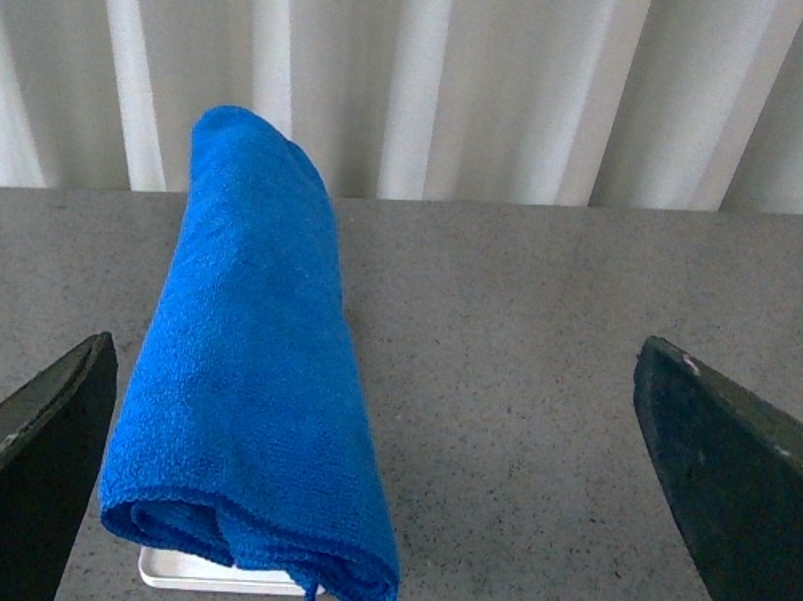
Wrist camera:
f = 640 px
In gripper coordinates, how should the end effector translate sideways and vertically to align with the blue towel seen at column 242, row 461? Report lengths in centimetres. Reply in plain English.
It's 3.4 cm to the left and 12.4 cm down in the gripper's frame.
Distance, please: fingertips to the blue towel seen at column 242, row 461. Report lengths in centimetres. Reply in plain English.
Something like 15.3 cm.
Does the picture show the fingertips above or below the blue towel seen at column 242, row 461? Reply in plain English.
The fingertips appear above the blue towel seen at column 242, row 461 in the picture.
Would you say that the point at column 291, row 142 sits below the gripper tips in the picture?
No.
